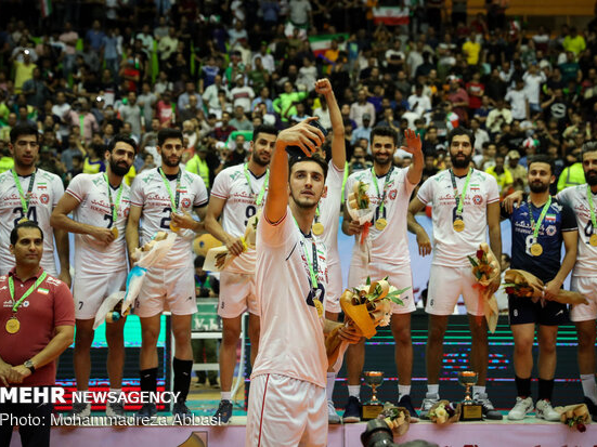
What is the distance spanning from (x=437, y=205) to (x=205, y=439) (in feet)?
10.4

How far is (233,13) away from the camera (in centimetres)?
2193

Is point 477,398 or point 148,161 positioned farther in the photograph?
point 148,161

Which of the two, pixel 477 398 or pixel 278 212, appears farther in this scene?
pixel 477 398

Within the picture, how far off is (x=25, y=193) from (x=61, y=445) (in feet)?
7.78

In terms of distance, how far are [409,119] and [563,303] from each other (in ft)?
33.5

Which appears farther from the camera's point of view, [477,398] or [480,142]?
[480,142]

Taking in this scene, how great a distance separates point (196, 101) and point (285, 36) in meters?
4.27

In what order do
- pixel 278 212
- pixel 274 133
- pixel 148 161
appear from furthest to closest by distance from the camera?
pixel 148 161
pixel 274 133
pixel 278 212

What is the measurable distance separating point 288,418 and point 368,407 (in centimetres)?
322

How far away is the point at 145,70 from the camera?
2009cm

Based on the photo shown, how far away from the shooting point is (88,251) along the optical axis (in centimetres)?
745

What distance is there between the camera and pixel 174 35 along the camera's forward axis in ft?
68.0

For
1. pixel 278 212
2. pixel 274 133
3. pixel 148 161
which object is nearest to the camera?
pixel 278 212

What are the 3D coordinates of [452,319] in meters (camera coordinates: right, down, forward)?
(1.76, 1.10, 8.95)

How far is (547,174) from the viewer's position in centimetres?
755

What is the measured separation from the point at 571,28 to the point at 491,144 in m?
8.20

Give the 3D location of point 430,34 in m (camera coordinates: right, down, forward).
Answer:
(3.63, -5.20, 21.51)

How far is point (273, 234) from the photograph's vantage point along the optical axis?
13.7ft

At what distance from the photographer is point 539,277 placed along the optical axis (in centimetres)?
752

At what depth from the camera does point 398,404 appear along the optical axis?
7.76 meters

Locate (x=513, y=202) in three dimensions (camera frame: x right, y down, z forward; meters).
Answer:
(2.12, -0.20, 7.74)

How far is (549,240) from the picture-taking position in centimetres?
752
